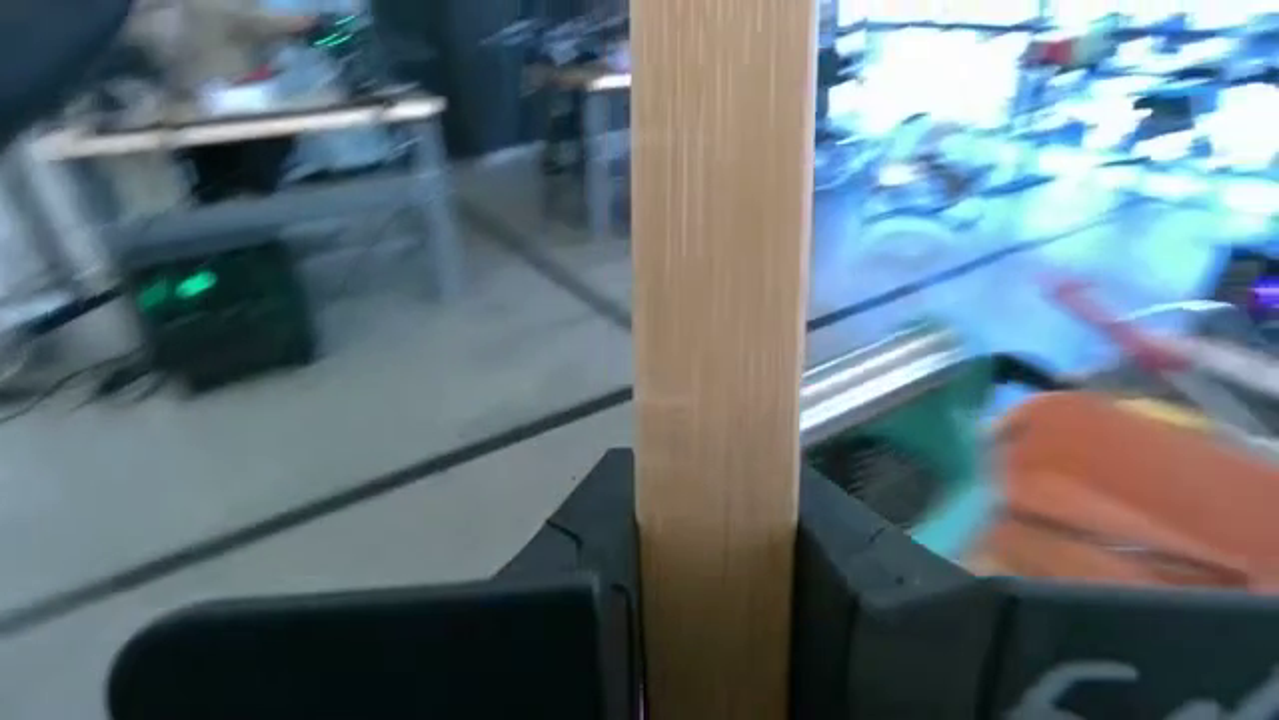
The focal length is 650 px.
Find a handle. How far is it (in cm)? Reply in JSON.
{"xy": [724, 301], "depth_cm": 7.6}
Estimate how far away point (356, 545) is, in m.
1.710
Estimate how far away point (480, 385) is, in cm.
235.0
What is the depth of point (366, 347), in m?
2.623
